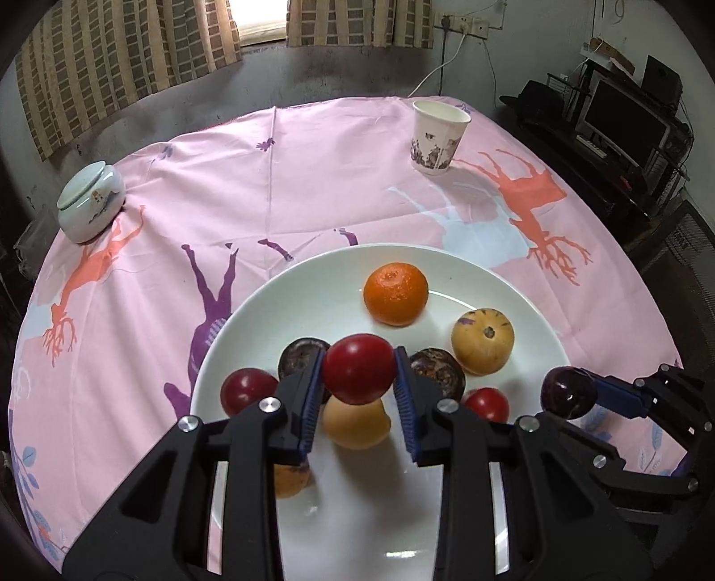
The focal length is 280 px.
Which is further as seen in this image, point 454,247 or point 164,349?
point 454,247

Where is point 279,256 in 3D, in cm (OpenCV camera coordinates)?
(-6.9, -2.4, 23.8)

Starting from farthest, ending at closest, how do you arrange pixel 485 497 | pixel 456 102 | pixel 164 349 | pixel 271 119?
pixel 456 102 → pixel 271 119 → pixel 164 349 → pixel 485 497

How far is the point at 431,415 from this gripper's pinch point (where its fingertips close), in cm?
6.1

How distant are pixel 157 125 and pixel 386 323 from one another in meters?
1.072

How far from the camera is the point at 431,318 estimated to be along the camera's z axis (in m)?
0.198

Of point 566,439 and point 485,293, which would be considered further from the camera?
point 485,293

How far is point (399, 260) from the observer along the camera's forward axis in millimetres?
205

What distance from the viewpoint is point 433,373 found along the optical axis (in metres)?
0.152

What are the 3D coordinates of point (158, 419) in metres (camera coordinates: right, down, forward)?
(-0.150, 0.103, 0.148)

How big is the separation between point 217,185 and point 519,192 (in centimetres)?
38.9

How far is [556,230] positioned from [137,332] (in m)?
0.452

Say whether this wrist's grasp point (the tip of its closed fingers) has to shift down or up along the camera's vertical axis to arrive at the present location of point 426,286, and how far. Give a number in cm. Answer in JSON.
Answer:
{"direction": "up", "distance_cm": 3.3}

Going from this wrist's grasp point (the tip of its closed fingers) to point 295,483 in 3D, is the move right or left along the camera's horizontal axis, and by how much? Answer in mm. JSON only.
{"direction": "left", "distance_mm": 33}

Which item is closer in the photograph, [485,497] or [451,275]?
[485,497]

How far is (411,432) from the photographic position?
0.239 feet

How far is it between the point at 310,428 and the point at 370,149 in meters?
0.359

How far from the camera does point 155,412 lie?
150 millimetres

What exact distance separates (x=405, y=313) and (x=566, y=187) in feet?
1.195

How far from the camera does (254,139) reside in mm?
365

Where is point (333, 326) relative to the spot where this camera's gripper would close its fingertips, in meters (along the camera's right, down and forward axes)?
(-0.017, -0.004, 0.062)

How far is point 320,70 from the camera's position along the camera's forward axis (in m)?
0.728

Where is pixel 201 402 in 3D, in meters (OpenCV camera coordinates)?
(-0.095, 0.072, 0.136)

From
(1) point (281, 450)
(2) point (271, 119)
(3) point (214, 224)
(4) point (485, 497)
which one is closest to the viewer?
(4) point (485, 497)

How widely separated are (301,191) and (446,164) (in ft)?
0.598

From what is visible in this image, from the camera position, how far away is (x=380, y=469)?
14.2 centimetres

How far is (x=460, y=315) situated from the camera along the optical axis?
19.7cm
